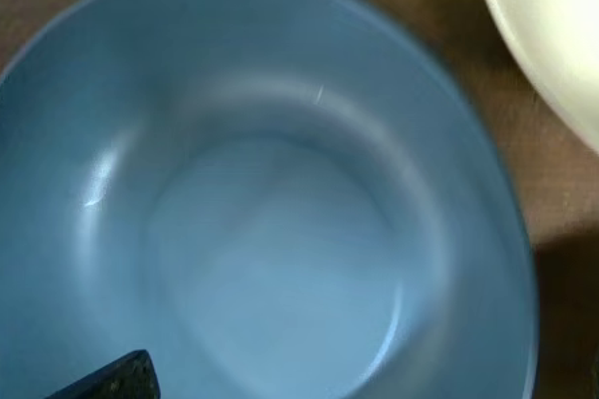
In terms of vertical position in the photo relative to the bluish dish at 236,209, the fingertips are further down.
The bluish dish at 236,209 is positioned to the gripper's left.
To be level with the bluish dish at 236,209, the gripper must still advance 3.7in.
